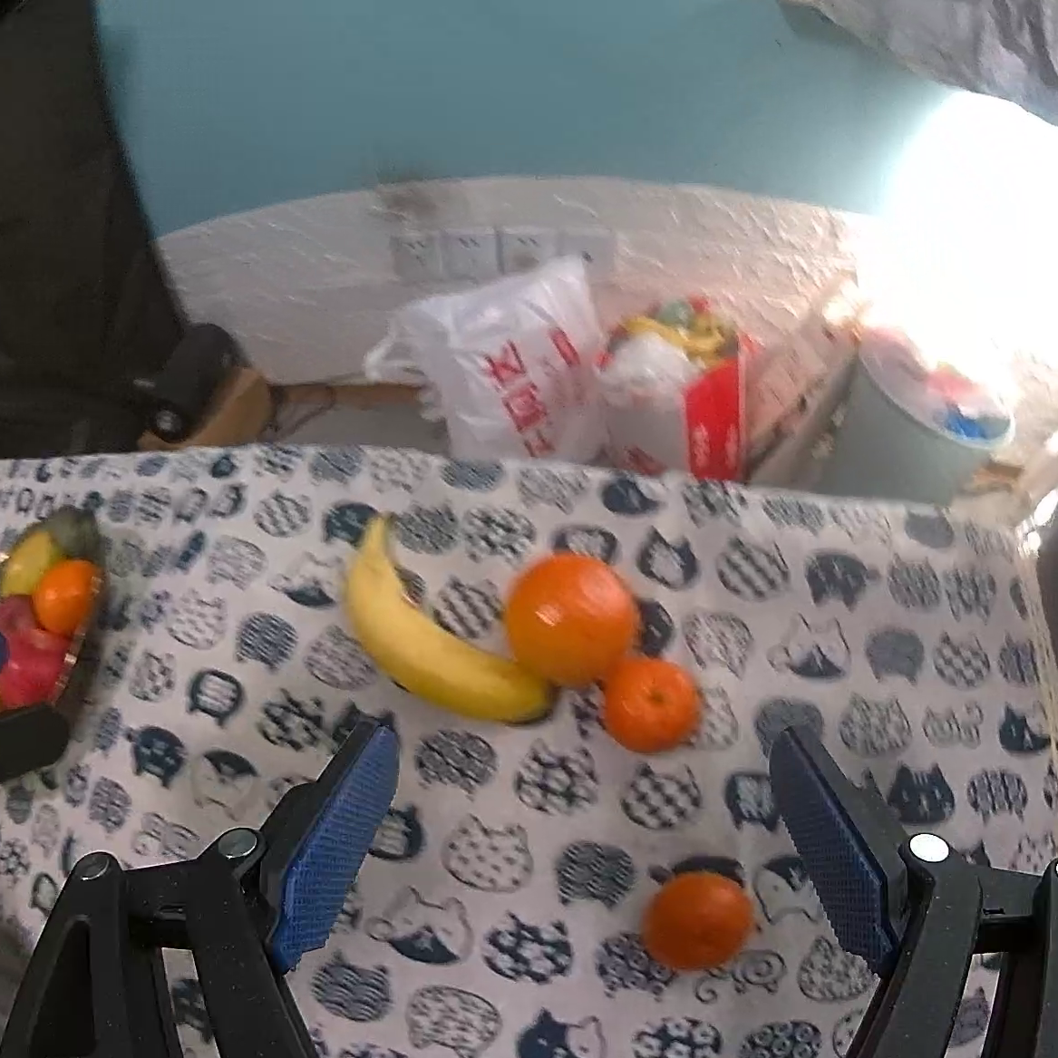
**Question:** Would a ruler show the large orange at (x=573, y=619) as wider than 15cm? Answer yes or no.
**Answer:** No.

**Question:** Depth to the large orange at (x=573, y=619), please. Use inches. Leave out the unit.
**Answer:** 10.3

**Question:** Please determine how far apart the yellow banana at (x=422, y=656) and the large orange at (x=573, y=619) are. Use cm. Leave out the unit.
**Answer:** 8.0

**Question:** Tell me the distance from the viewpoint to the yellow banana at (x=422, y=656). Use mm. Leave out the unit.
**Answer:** 274

